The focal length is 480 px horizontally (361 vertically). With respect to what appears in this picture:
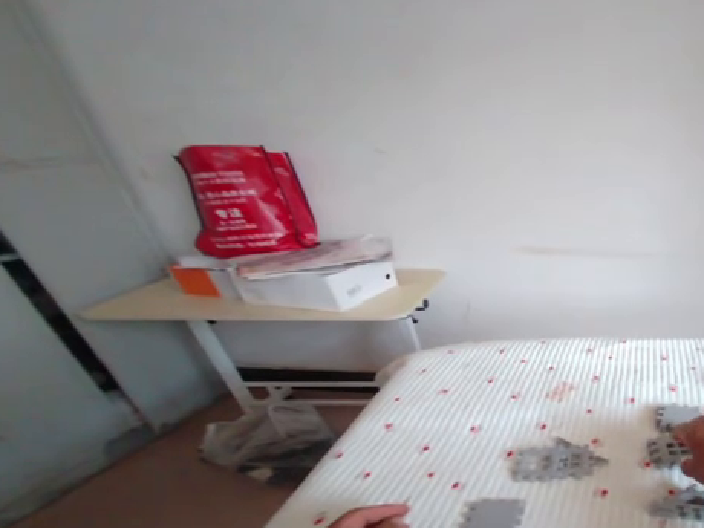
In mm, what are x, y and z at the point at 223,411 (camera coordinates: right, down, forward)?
(-452, 730, 2096)

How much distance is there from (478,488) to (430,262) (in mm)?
1210

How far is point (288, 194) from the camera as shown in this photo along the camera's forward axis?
1558 mm

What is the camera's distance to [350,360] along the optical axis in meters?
1.780

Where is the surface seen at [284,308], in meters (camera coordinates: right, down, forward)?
(-0.154, 0.150, 1.392)

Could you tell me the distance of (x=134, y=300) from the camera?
1724 mm

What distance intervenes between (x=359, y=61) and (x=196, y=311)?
101.7 centimetres

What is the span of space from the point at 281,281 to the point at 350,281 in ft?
0.534

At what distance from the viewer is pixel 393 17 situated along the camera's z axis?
1584 mm

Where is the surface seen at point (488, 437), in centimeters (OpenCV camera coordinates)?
(12.9, 25.4, 51.2)

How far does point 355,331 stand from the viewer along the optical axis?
1729mm

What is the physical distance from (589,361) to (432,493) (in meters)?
0.323

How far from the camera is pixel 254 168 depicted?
1.520 metres

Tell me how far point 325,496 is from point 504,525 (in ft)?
0.611

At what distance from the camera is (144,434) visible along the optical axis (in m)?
1.928

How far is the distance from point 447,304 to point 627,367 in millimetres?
996

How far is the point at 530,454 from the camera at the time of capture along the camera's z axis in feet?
1.486

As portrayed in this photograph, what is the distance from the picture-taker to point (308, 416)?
1432 millimetres
